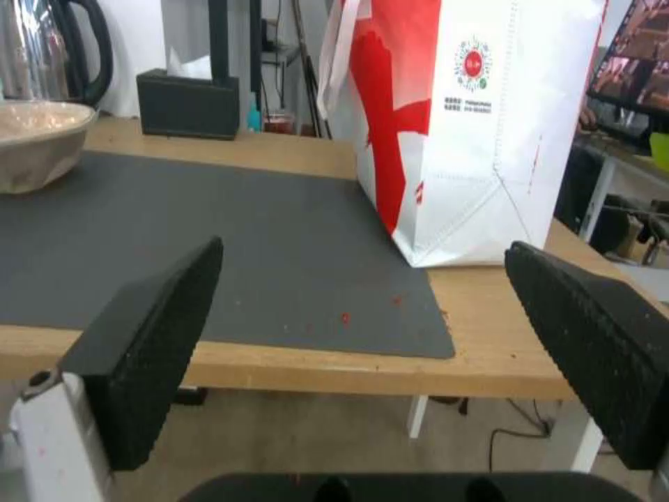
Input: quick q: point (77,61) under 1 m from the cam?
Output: Yes
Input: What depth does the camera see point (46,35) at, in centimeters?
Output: Close to 68.7 cm.
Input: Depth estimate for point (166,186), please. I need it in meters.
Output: I'd estimate 0.557 m.
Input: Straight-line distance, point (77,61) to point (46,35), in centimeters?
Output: Best guess: 6.0 cm.
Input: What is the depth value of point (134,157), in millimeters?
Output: About 643 mm from the camera.
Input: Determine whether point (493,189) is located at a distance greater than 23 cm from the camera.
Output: Yes
